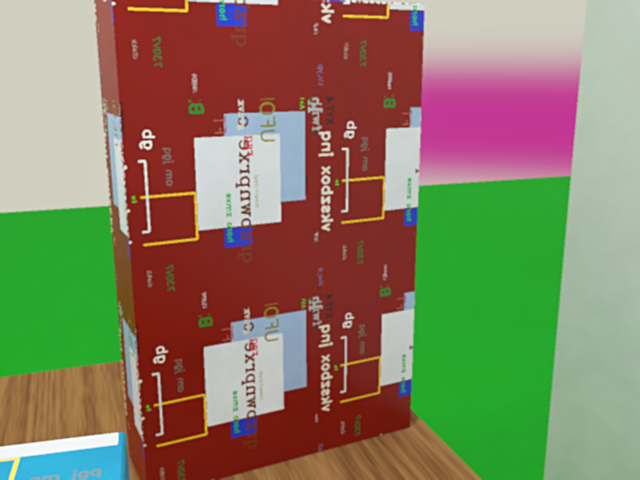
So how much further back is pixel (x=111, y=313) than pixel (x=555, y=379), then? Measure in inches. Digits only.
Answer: 72.8
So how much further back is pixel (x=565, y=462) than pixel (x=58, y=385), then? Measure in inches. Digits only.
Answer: 8.8
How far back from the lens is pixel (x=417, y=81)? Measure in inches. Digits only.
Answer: 16.7
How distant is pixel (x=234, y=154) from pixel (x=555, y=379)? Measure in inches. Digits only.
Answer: 21.4
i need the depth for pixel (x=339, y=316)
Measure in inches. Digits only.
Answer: 17.2
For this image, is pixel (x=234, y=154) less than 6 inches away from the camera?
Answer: nope
